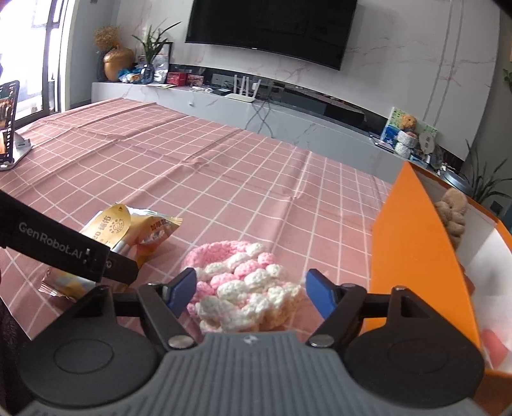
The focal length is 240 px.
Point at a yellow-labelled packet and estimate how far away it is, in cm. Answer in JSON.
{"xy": [132, 233], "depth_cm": 17.3}
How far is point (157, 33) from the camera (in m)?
1.585
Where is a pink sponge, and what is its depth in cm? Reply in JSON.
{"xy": [219, 279], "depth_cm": 16.8}
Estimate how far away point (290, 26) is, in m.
1.214
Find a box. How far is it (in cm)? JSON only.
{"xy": [175, 78], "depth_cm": 170.5}
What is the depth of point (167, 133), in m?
0.475
